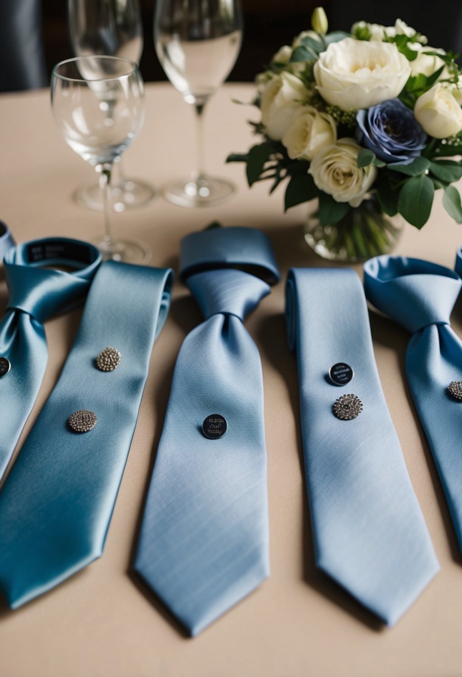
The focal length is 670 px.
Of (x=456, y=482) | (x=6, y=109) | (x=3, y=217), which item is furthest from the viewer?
(x=6, y=109)

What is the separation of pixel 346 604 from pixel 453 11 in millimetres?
1306

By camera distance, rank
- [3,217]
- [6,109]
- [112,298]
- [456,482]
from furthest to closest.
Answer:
1. [6,109]
2. [3,217]
3. [112,298]
4. [456,482]

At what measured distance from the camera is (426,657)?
1.54 feet

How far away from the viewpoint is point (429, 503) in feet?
1.91

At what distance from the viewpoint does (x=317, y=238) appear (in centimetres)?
92

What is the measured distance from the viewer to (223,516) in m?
0.55

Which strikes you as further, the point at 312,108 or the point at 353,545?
the point at 312,108

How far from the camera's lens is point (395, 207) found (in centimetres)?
81

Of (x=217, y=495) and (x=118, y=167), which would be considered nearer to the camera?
(x=217, y=495)

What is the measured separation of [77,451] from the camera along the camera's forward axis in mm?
613

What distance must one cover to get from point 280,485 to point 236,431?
0.07m

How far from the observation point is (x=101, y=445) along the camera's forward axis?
0.62 meters

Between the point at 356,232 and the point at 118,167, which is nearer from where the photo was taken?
the point at 356,232

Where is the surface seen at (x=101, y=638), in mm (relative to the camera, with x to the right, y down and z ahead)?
(-92, 214, 478)

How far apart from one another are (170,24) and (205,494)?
0.71m

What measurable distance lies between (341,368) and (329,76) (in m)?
0.34

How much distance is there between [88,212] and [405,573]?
721mm

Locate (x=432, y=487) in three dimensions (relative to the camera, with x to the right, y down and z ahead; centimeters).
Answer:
(18, 13, 60)

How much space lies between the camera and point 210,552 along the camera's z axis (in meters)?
0.52

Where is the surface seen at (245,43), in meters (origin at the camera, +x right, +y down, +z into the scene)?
(0.06, -1.22, 2.77)

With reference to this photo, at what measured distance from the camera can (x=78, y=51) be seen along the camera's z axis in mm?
1024

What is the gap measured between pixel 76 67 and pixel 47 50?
222 centimetres
